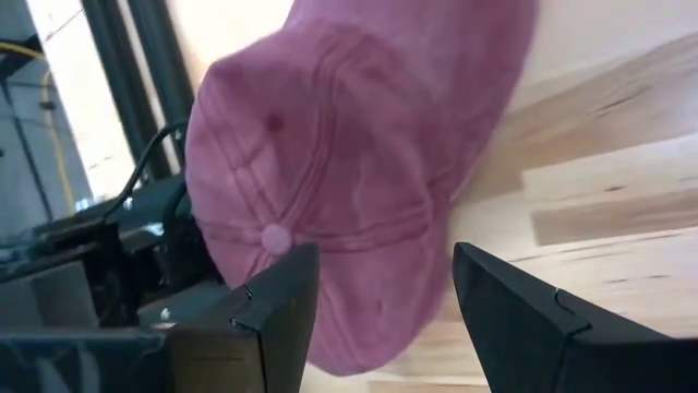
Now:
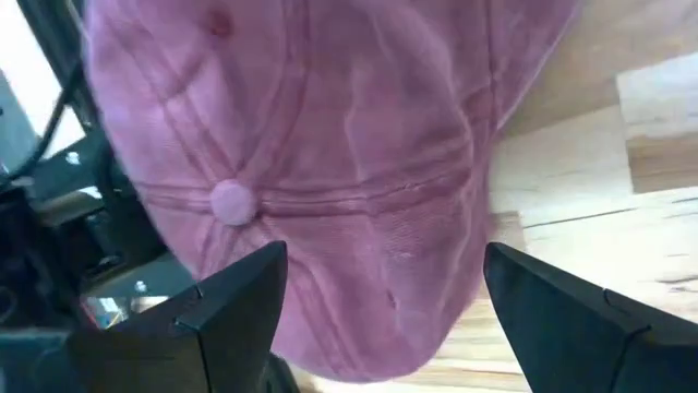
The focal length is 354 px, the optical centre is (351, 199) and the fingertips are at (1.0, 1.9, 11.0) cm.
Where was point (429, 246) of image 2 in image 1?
[404, 269]
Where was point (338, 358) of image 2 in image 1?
[341, 350]
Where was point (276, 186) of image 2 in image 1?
[304, 230]
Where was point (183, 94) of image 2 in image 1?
[248, 166]
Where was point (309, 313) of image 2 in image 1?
[322, 317]
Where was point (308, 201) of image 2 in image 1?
[325, 240]
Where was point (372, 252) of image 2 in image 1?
[367, 275]
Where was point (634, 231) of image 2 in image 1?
[539, 272]
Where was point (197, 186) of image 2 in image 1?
[251, 226]
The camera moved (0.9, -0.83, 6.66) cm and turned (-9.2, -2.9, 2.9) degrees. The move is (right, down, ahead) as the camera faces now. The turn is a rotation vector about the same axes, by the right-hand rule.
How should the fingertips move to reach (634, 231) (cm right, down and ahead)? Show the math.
Same point in image 1: (539, 272)
Lens distortion: small
With the camera's turn undone = (539, 272) rotated by (9.2, 2.9, -2.9) degrees = (561, 205)
Parallax in x = 561 - 634 = -73 px
Pixels from centre = 561 - 351 = 210 px
Depth = (focal length * move right - pixels from centre * move ahead) / parallax = (354 * 0.9 - 210 * 6.66) / (-73) = (318.6 - 1398.6) / (-73) = -1080 / (-73) = 14.8 cm
Right of the camera ~ 12.0 cm
Down from the camera ~ 1.4 cm
Offset = (right, down, depth) - fingertips = (12.0, 1.4, 14.8) - (1.0, 1.9, 11.0) = (11.0, -0.5, 3.8) cm
Between the fingers? no
